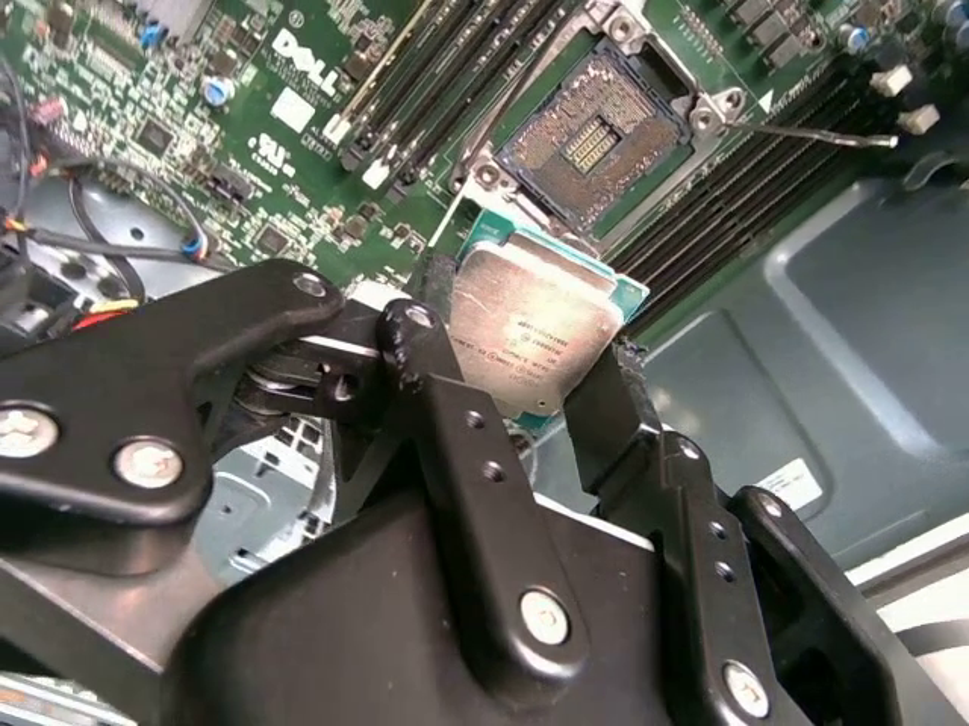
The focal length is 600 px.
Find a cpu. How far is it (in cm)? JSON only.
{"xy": [530, 341], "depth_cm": 14.9}
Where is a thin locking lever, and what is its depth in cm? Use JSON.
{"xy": [825, 136], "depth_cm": 18.4}
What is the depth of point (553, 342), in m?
0.149
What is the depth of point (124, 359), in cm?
7.2
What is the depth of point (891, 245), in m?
0.220
